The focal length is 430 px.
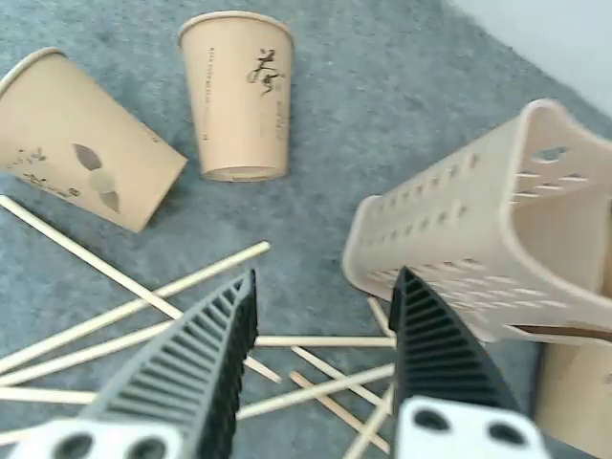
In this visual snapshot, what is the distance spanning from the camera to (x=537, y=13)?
15.15 inches

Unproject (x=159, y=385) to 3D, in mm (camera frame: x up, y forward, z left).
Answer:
(-31, 88, 30)

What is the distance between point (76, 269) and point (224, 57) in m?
0.153

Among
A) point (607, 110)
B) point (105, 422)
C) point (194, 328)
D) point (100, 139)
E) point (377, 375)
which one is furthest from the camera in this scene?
point (607, 110)

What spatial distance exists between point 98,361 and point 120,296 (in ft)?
0.127

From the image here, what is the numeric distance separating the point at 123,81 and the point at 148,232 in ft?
0.353

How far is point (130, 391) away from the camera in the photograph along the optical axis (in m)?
0.087

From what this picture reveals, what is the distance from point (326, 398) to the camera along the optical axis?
0.948 feet

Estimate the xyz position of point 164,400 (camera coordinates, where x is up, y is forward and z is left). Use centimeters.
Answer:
(-3.3, 8.5, 2.7)

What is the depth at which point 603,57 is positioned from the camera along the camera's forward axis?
39.8 cm

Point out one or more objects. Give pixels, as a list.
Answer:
- basket (497, 230)

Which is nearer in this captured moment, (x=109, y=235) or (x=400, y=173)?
(x=109, y=235)

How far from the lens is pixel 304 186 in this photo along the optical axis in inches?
12.18

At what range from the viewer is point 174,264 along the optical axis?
0.273m

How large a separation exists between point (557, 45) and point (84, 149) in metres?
0.411

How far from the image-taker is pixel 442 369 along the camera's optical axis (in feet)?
0.304

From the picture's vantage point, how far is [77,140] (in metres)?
0.217

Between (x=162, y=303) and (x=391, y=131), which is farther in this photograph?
(x=391, y=131)
